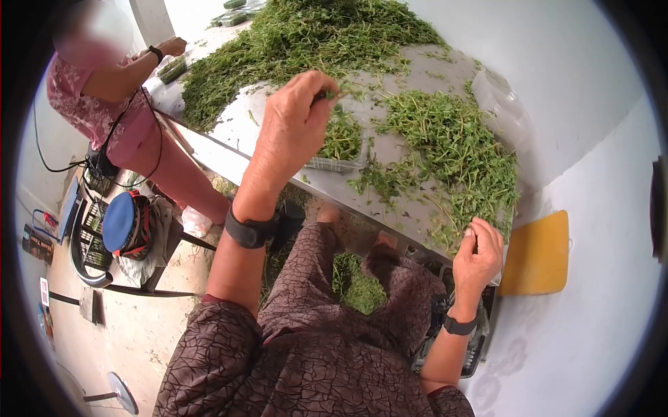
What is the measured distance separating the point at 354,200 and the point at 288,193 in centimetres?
69.4

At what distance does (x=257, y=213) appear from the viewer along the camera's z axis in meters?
0.194

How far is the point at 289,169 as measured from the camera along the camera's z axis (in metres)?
0.189

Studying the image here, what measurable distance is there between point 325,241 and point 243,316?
27.9cm

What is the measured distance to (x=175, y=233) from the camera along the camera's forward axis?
0.615 metres

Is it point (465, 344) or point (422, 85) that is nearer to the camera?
point (465, 344)

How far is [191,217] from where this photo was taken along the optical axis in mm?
936

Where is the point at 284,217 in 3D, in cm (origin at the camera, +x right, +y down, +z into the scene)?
(-6.7, 0.9, 24.4)

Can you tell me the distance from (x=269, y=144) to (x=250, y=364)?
0.226 meters

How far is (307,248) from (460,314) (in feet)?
1.075

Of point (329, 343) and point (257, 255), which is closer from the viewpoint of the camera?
point (257, 255)

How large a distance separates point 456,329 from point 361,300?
712 millimetres

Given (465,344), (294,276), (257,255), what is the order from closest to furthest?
(257,255) < (465,344) < (294,276)

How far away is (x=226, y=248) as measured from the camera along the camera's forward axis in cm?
20.6

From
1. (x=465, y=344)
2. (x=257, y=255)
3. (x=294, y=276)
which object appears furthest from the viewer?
(x=294, y=276)

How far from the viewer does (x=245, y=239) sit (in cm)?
19.7

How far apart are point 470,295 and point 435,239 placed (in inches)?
4.15

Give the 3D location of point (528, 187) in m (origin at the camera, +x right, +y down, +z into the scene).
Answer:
(1.005, -0.116, 0.820)

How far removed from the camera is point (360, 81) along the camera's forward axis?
429 mm

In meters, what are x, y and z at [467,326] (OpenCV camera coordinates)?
(0.198, 0.185, 0.257)

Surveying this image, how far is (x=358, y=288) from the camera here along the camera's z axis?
3.149ft

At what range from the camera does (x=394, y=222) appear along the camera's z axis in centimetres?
31.2
